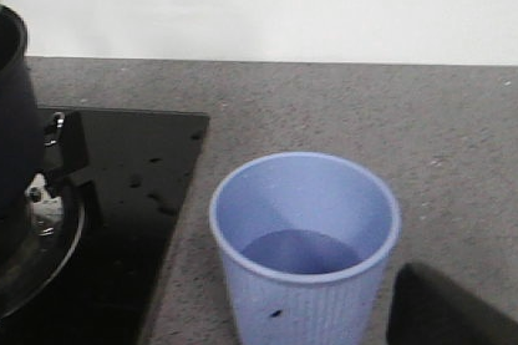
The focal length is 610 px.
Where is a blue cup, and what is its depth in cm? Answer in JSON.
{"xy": [305, 223], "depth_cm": 32.1}
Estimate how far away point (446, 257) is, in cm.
38.3
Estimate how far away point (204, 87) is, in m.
0.569
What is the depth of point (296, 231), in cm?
32.4
